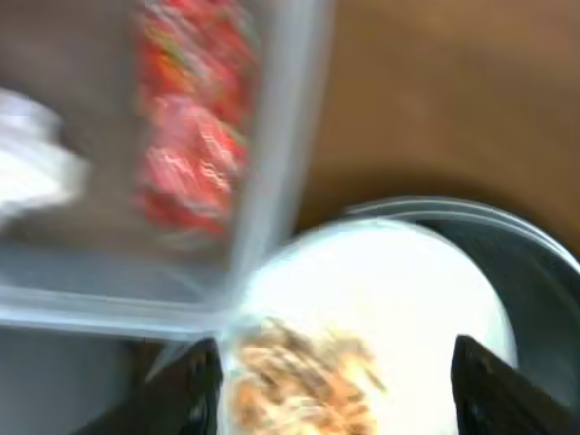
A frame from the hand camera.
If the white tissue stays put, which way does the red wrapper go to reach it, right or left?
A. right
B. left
B.
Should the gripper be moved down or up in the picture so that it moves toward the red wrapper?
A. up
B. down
A.
